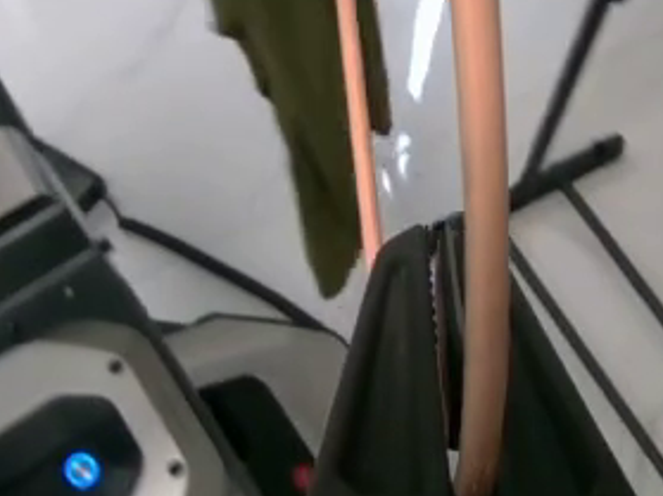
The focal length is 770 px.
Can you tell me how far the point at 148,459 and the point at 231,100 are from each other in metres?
1.02

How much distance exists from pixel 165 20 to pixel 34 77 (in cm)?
24.6

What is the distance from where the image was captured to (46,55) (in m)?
1.38

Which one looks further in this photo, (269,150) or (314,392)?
(269,150)

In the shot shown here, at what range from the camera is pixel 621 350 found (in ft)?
3.75

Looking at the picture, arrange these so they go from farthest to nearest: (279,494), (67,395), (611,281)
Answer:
1. (611,281)
2. (279,494)
3. (67,395)

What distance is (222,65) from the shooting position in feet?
4.47

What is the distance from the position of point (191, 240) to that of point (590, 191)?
25.76 inches

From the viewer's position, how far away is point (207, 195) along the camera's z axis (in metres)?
1.25

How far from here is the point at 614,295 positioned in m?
1.18

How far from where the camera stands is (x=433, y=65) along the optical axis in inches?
53.80

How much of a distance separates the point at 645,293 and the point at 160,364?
0.97 m

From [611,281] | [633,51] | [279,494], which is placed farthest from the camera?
[633,51]

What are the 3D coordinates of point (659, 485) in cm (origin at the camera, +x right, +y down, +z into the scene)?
(46.7, 33.9, 105.6)

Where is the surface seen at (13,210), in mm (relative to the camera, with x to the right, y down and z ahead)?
(-167, -20, 415)

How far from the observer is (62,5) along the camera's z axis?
1.42m

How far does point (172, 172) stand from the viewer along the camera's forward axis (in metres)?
1.27

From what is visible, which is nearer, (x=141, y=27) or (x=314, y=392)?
(x=314, y=392)

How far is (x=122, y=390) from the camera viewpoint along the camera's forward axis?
1.264ft

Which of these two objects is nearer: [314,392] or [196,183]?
[314,392]

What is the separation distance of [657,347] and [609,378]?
9.3 centimetres

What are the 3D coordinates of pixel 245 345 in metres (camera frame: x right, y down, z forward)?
(-0.099, 0.115, 0.904)

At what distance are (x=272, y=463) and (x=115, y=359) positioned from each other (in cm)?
49.3
